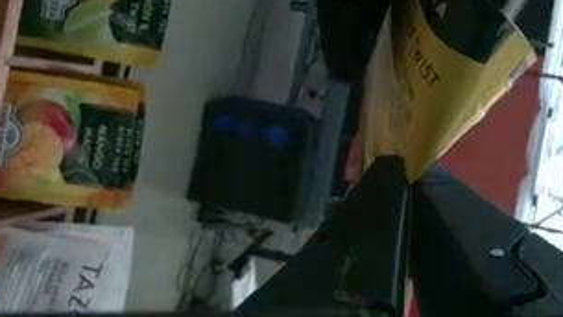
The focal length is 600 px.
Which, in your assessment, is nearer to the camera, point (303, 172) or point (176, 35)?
point (176, 35)

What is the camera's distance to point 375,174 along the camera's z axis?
0.314 ft

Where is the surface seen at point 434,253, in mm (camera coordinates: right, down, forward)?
(21, 13, 84)

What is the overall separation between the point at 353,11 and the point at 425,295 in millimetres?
46

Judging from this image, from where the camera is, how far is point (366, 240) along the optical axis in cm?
7.4

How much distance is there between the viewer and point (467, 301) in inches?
2.81

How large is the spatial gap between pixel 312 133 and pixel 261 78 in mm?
701

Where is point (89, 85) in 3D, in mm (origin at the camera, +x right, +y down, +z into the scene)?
(-96, -38, 315)

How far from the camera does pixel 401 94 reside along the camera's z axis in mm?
100

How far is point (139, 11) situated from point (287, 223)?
2319mm

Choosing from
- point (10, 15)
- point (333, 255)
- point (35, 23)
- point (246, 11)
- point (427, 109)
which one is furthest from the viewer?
point (246, 11)

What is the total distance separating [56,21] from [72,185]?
0.09 meters

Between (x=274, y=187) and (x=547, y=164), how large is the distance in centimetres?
202.2

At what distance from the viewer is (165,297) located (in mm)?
2758

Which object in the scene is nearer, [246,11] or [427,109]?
[427,109]

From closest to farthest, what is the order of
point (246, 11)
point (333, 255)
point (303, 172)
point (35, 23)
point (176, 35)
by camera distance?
point (333, 255), point (35, 23), point (176, 35), point (303, 172), point (246, 11)

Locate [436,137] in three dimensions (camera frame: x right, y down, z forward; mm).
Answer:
(25, -3, 94)

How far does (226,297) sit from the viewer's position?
3.20 metres

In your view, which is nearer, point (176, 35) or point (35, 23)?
point (35, 23)

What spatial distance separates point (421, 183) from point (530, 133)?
3908 mm

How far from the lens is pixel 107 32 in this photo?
0.32 metres

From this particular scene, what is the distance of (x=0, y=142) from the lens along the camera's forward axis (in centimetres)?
30.7

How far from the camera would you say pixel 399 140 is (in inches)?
4.03
